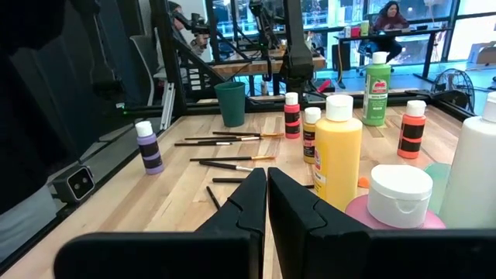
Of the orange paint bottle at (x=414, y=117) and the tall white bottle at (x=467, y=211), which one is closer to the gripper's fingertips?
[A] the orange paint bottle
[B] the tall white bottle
B
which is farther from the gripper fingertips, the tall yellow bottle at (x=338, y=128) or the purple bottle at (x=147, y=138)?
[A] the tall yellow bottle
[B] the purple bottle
B
